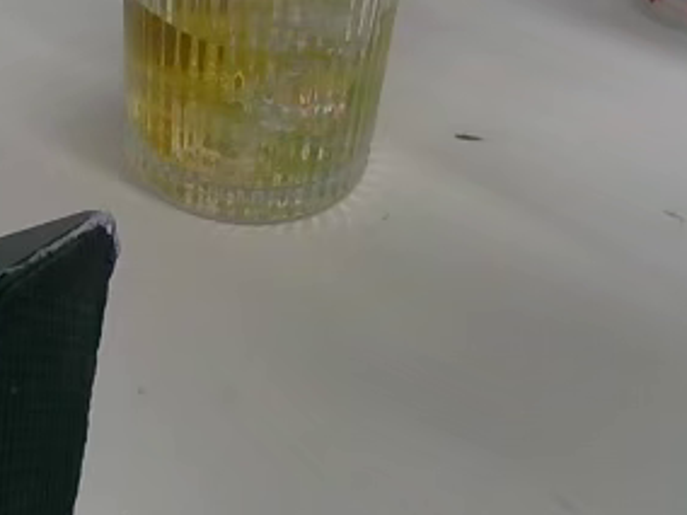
Between point (453, 421) and point (586, 126), what's closest to the camera? Answer: That would be point (453, 421).
distance camera point (15, 187) Answer: 24.5 cm, roughly.
Does the camera see point (81, 308) from a shorter distance than point (535, 305)? Answer: Yes
How far does the camera sit from point (257, 151)? Answer: That's 23.2 cm.
Under 50 cm from the camera, point (380, 230)? Answer: Yes
